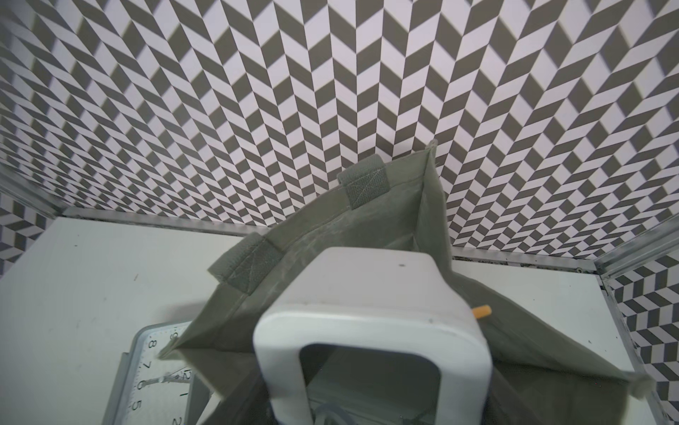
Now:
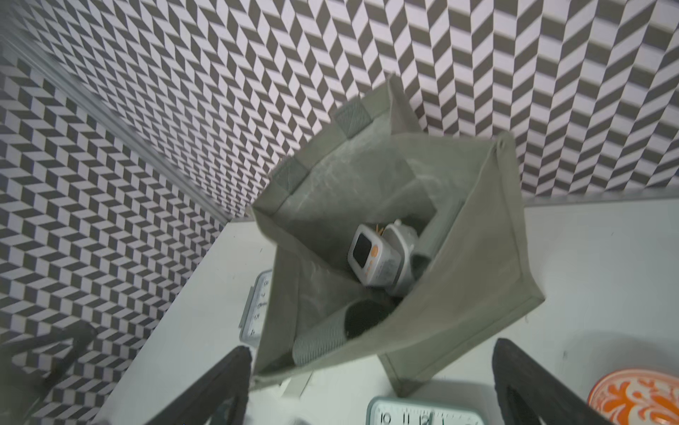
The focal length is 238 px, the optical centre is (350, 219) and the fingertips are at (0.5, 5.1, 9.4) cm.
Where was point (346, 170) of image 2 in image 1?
[332, 241]
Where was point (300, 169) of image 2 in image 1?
[271, 252]
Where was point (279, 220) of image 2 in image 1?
[225, 341]
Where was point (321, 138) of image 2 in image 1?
[315, 207]
